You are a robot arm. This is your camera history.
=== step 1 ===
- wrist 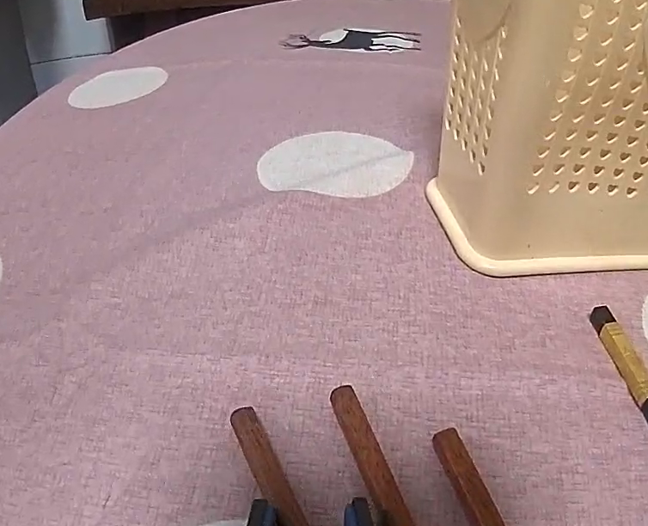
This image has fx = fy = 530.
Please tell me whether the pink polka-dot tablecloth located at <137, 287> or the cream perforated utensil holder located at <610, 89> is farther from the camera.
The pink polka-dot tablecloth.
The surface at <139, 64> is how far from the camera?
36.6 cm.
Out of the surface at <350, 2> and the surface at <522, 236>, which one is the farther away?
The surface at <350, 2>.
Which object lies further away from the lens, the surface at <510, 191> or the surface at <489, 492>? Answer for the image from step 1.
The surface at <510, 191>.
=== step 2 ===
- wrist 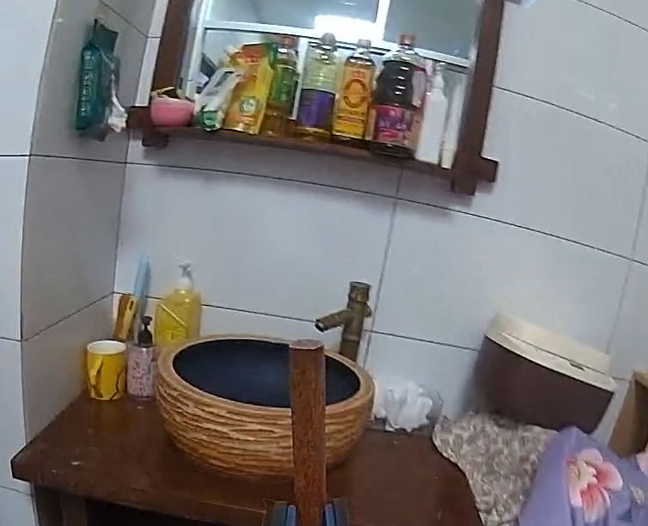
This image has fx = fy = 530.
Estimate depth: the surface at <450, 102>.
106.0 cm.
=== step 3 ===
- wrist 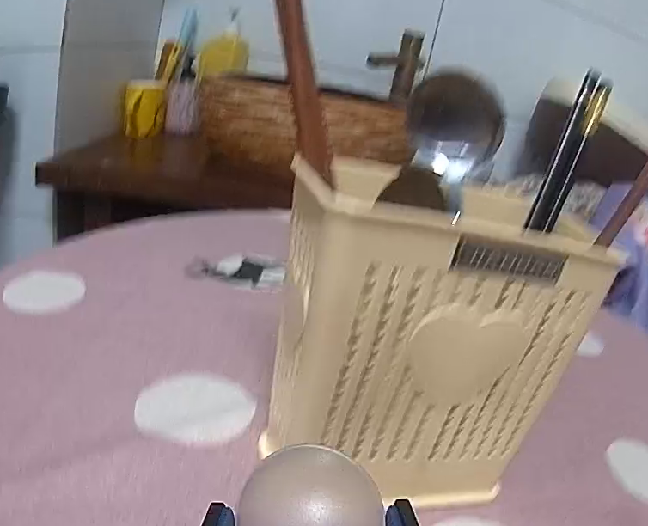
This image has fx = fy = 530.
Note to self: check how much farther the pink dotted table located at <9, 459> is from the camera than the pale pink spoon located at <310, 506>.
11.5 cm.
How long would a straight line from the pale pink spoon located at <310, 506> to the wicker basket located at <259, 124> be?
68.5 cm.
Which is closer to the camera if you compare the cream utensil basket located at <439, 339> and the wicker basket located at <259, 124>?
The cream utensil basket.
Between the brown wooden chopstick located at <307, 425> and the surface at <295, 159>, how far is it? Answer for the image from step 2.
103.7 cm.
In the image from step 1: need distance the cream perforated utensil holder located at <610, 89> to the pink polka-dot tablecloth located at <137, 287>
17.1 cm.
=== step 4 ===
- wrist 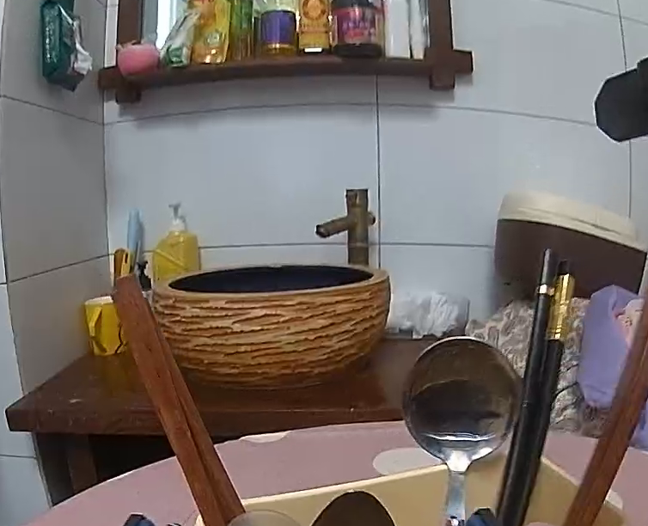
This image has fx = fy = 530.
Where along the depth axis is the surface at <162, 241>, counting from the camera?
105.4 cm.
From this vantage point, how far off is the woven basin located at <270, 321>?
68.1 cm.
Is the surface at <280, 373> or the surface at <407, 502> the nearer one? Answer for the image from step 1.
The surface at <407, 502>.
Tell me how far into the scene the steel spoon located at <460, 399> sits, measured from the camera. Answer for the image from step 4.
18.4 cm.
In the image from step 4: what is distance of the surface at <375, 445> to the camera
54.6 cm.
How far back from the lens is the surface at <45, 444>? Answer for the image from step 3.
23.9 cm.
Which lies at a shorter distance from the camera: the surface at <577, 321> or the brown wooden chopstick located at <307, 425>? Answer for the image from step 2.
The brown wooden chopstick located at <307, 425>.
